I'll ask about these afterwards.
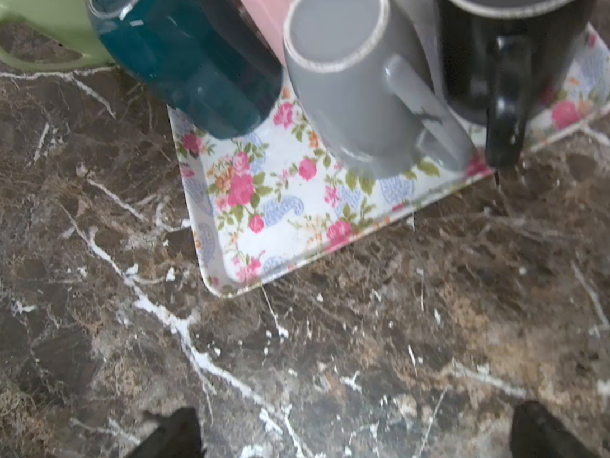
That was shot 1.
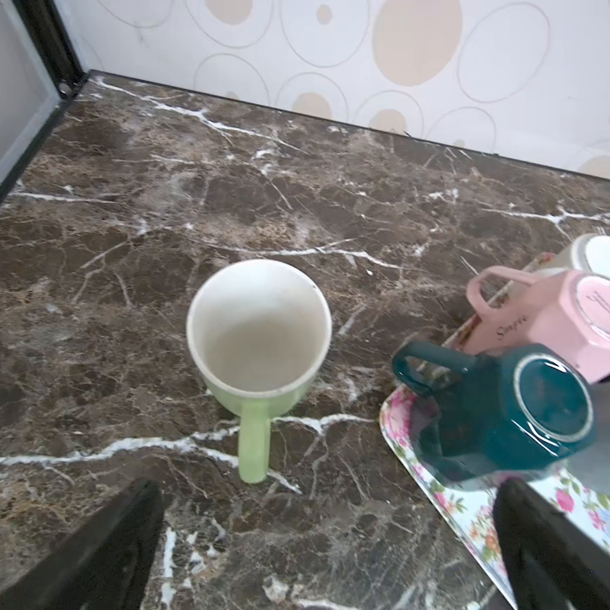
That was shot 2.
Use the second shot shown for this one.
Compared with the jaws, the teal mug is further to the right in the image.
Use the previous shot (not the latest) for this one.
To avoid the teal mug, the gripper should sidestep right.
